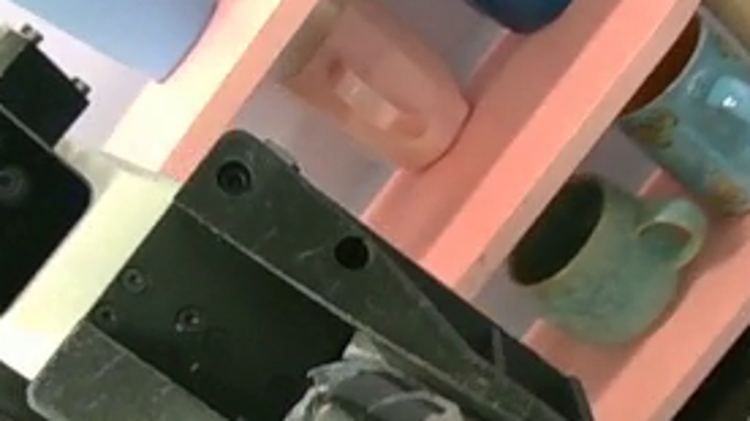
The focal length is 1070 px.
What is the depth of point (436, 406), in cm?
17.5
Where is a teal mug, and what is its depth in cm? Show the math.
Location: (604, 253)
Opposite edges: (565, 329), (635, 196)
Size in the image = √((635 − 565)² + (329 − 196)²) = 150 px
Real size ≈ 9.6 cm
Depth = focal length × real size / size in the image = 1070 × 9.6 / 150 = 68.5 cm
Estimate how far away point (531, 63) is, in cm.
66.6
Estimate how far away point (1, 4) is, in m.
0.646
